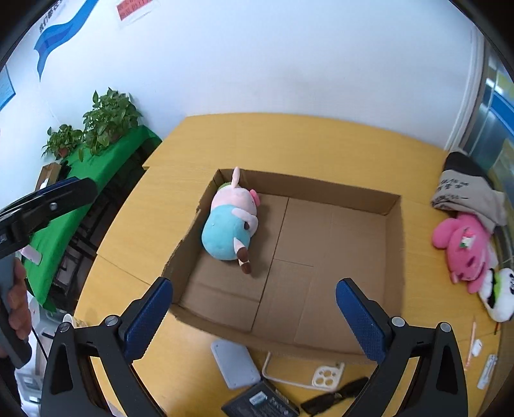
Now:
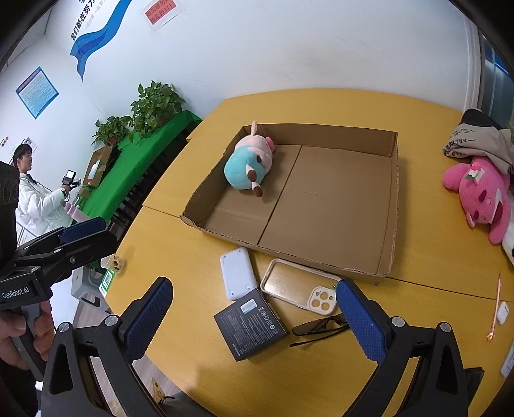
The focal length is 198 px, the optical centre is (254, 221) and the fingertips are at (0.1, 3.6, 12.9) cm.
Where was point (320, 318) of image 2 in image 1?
[325, 393]
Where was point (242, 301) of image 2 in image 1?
[249, 393]
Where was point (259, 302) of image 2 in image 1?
[268, 394]
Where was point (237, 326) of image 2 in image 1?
[248, 415]
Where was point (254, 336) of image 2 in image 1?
out of view
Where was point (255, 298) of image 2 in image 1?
[264, 390]
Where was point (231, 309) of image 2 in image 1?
[239, 402]
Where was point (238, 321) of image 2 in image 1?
[249, 411]
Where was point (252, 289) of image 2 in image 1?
[256, 379]
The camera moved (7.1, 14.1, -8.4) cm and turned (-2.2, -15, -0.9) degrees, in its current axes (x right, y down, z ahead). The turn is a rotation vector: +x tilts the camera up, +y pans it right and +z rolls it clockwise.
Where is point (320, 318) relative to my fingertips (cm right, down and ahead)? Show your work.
In image 1: (325, 393)
Lens distortion: too large to triangulate
Estimated depth ≈ 29.7 cm
Right of the camera ≈ 11.4 cm
Down from the camera ≈ 16.7 cm
From the fingertips = (right, down, depth) - fingertips = (11.4, 16.7, 29.7) - (0.1, 3.6, 12.9) = (11.3, 13.1, 16.8) cm
Between the fingers? no
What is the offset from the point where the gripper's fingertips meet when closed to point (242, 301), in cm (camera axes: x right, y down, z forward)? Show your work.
In image 1: (249, 393)
Lens distortion: too large to triangulate
Estimated depth ≈ 32.3 cm
Right of the camera ≈ -2.1 cm
Down from the camera ≈ 13.9 cm
From the fingertips = (right, down, depth) - fingertips = (-2.1, 13.9, 32.3) - (0.1, 3.6, 12.9) = (-2.2, 10.3, 19.4) cm
Between the fingers? no
